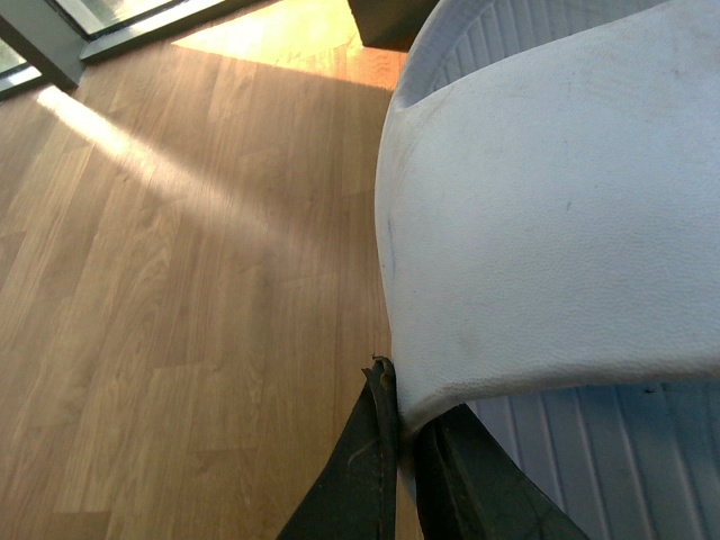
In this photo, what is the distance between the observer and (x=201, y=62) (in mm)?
1147

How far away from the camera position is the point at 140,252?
0.852 meters

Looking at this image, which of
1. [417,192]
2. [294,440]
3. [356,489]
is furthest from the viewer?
[294,440]

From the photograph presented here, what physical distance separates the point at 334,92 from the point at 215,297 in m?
0.461

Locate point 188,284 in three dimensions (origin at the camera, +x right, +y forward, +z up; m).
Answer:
(-0.292, 0.765, -0.013)

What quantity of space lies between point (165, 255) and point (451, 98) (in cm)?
81.4

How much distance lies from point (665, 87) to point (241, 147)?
0.906 metres

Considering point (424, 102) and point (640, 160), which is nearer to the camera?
point (640, 160)

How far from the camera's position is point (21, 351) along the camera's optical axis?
0.833 meters

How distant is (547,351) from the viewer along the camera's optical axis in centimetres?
6.3

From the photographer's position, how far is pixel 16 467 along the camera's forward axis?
0.701 m

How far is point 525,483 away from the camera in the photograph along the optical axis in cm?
6.4

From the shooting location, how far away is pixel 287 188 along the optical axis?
2.603ft

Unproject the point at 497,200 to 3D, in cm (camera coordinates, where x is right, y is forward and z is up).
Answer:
(2.3, 7.4, 1.2)

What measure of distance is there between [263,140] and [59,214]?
538 millimetres

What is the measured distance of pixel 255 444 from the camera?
58.4 centimetres

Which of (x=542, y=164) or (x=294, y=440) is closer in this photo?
(x=542, y=164)
